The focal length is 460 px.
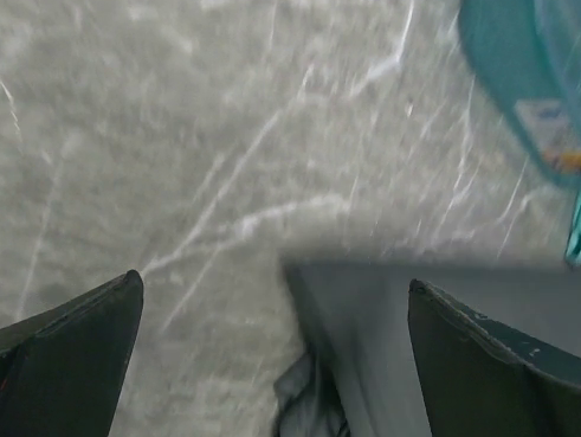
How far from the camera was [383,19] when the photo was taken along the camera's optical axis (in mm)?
363

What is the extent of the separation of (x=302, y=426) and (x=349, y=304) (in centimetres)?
9.6

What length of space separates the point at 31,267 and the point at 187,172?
0.09 m

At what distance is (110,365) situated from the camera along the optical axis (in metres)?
0.12

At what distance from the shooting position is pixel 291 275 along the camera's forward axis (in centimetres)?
31.4

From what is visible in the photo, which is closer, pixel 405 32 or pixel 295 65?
pixel 295 65

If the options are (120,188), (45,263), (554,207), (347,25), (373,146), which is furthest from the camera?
(554,207)

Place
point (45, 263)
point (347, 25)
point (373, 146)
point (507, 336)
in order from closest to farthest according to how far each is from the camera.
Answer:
point (507, 336), point (45, 263), point (347, 25), point (373, 146)

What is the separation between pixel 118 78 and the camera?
0.24 metres

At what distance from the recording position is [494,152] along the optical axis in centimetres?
48.1

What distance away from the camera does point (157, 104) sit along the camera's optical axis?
0.822 ft

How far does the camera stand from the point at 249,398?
0.29 meters

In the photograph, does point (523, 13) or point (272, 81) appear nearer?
point (272, 81)

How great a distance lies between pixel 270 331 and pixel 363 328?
0.06 meters

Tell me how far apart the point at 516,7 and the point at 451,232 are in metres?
0.19

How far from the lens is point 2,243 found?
0.677 feet

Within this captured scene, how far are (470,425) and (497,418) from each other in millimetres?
14

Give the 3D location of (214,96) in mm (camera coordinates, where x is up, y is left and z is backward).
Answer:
(71, 44, -272)

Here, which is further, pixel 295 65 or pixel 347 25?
pixel 347 25

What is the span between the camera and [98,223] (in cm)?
23.3

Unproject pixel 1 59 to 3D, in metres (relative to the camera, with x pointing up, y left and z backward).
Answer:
(0.070, 0.127, -0.204)

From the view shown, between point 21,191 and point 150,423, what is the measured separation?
0.462 ft

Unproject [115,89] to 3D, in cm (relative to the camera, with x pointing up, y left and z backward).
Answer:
(6.5, 8.9, -23.6)
